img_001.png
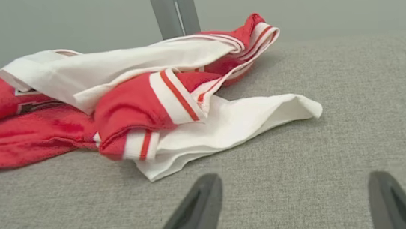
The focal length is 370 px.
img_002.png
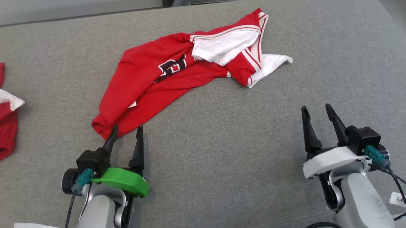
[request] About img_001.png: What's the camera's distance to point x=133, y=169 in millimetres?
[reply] 237 millimetres
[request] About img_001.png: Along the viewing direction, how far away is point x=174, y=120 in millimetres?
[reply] 224 millimetres
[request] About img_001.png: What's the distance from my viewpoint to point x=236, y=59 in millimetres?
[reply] 294 millimetres
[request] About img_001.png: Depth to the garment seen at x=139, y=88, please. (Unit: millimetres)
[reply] 234 millimetres
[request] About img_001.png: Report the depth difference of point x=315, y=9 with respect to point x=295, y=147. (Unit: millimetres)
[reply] 355 millimetres
